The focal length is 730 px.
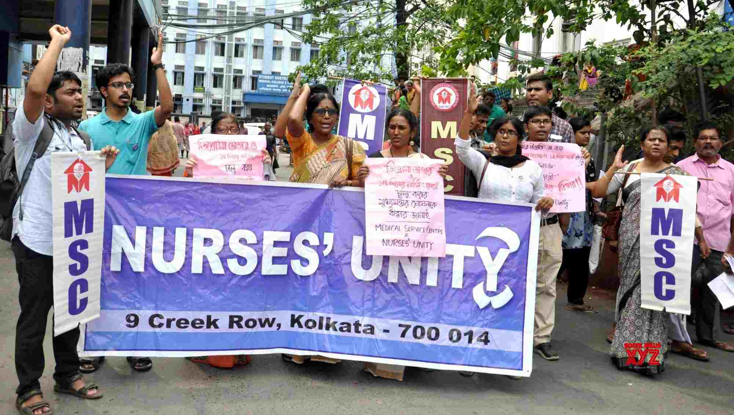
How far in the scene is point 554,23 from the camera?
20078 mm

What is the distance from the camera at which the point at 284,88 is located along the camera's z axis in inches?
2606

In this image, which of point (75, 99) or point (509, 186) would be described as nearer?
point (75, 99)

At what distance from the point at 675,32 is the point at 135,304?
627 cm

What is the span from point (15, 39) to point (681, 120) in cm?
2066

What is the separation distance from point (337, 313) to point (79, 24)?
23.8 ft

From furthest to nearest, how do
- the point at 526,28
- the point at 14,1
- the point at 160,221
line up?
the point at 14,1 > the point at 526,28 > the point at 160,221

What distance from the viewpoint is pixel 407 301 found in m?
4.87

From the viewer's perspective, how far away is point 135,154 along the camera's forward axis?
16.2 ft

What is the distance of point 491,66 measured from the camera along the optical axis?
26.9m

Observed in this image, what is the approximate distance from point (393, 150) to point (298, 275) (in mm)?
1110

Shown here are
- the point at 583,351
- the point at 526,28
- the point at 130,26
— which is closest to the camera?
the point at 583,351

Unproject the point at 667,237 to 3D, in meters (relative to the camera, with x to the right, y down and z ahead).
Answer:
(2.18, 0.22, 5.28)

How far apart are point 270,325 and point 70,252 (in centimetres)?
135

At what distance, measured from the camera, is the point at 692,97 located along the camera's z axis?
26.0 feet

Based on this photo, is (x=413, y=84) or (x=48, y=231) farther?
(x=413, y=84)

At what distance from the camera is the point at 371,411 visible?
171 inches

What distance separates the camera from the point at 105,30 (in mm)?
26797

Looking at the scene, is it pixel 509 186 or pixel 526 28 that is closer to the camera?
pixel 509 186

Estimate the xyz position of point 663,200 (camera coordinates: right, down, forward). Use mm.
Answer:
(2162, -50, 5301)

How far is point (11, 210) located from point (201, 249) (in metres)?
1.18

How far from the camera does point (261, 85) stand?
6669cm

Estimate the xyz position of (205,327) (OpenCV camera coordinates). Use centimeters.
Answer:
(-105, 78, 473)
